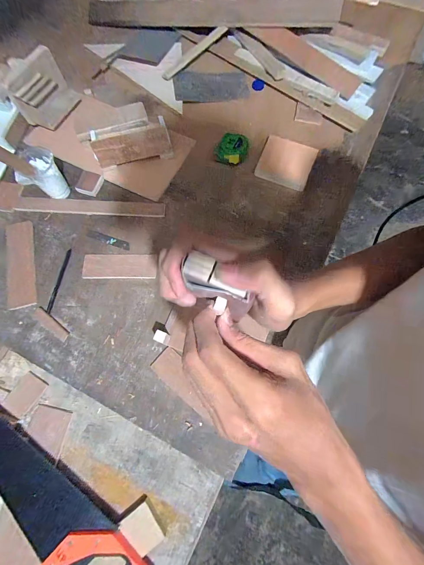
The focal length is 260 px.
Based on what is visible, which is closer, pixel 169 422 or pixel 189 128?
pixel 169 422

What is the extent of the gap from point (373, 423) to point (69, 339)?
1.591 ft

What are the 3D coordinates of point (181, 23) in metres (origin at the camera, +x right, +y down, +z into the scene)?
(-0.083, -0.712, 0.729)

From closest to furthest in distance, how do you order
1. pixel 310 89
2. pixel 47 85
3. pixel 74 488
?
1. pixel 74 488
2. pixel 47 85
3. pixel 310 89

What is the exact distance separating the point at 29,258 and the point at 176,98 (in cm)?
51.8

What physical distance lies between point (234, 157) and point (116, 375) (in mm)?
515

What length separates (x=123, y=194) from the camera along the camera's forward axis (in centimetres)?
58.5

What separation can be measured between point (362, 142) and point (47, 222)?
740 millimetres

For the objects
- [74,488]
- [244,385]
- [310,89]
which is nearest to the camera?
[244,385]

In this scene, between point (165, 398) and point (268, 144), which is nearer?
point (165, 398)

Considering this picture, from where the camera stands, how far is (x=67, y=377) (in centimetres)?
47.5

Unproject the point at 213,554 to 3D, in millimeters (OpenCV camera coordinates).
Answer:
(6, 1114, 1084)

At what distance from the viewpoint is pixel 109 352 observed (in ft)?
1.603

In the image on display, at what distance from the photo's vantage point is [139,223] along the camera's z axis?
0.566 meters

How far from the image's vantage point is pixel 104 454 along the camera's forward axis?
485mm

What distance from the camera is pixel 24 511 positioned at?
430 mm

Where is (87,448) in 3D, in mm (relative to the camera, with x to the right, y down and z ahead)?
(-229, 305, 485)

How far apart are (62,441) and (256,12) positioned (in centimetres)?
105.3

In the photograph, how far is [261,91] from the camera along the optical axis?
0.683 metres

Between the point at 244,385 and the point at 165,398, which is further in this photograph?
the point at 165,398

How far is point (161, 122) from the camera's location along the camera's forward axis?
0.609 meters

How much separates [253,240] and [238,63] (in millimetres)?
520

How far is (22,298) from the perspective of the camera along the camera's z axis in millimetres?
518
